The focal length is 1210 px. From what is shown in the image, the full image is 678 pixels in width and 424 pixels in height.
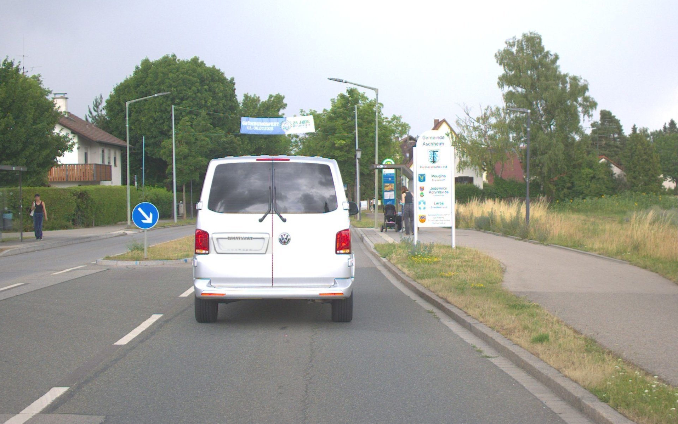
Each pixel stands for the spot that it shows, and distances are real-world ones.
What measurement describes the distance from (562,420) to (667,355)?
3469mm

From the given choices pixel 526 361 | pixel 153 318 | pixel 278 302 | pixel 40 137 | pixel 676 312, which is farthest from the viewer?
pixel 40 137

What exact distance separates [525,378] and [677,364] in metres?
1.57

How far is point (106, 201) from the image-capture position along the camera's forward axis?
201 ft

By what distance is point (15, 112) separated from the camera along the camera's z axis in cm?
4307

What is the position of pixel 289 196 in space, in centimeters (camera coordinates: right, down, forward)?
(-55, -17, 1339)

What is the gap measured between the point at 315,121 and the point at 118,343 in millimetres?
60602

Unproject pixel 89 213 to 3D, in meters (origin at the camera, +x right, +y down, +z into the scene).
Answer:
(-12.25, 0.08, 59.53)

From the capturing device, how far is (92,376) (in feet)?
33.0

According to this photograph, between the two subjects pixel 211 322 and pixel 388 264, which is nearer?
pixel 211 322

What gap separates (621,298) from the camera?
17765 millimetres

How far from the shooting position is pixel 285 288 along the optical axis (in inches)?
524

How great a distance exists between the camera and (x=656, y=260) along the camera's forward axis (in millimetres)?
25436

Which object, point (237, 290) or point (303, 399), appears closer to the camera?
point (303, 399)

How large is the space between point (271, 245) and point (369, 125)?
63420 mm

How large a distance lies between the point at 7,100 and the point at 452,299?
29.2m

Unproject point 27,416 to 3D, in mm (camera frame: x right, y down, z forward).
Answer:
(-2131, 1388, 8308)

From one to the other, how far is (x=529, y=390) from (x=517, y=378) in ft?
2.51

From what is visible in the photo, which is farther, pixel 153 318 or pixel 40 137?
pixel 40 137

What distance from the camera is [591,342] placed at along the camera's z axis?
474 inches

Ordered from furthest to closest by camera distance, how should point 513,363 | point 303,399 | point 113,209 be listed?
point 113,209 → point 513,363 → point 303,399

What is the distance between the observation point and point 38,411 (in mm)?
8421

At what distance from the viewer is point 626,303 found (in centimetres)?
1694
